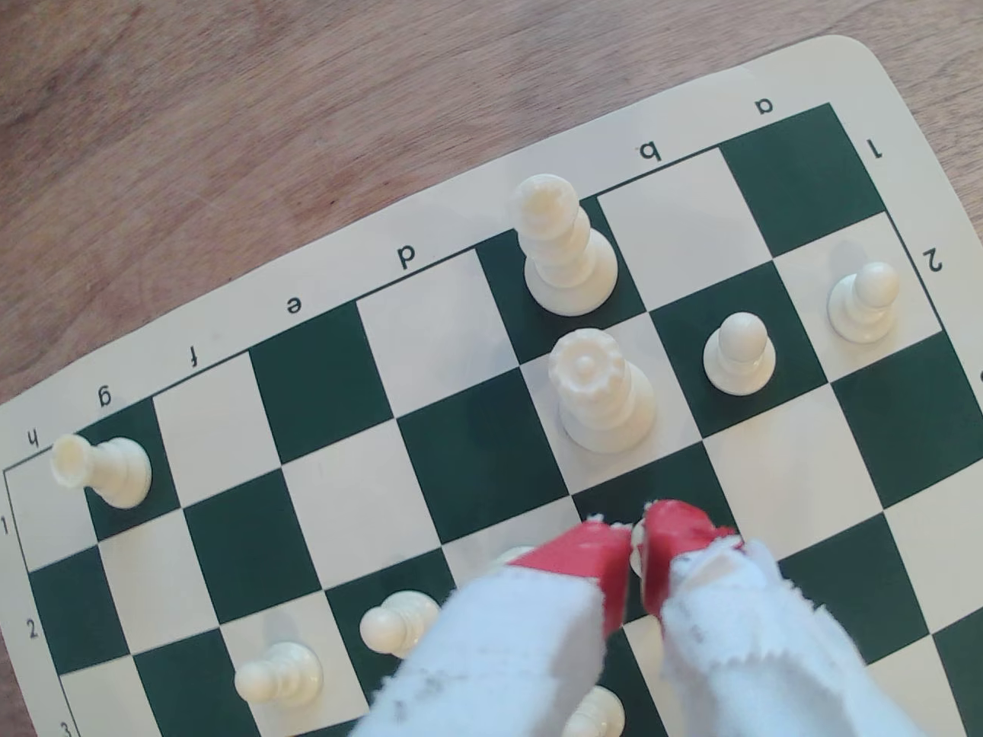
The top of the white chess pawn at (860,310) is 1.2 inches above the table.
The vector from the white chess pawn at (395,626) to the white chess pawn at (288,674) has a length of 1.4 inches.
